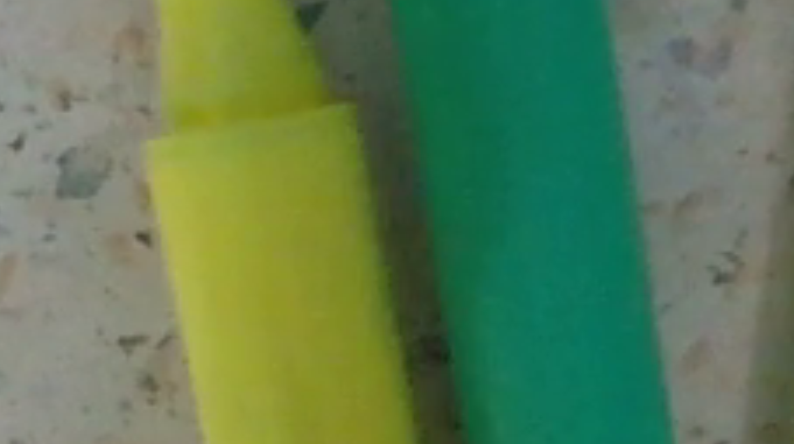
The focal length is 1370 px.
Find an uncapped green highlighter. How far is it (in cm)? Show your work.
Location: (554, 337)
Endpoints: (429, 229), (636, 196)
Size in the image = √((636 − 429)² + (229 − 196)²) = 210 px
Physical size ≈ 1.4 cm
Distance = focal length × physical size / size in the image = 1370 × 1.4 / 210 = 9.1 cm
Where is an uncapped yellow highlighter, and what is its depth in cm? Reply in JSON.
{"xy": [295, 372], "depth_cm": 9.1}
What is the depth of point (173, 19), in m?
0.090
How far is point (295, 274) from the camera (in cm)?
9.0
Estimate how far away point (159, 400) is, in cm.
10.5
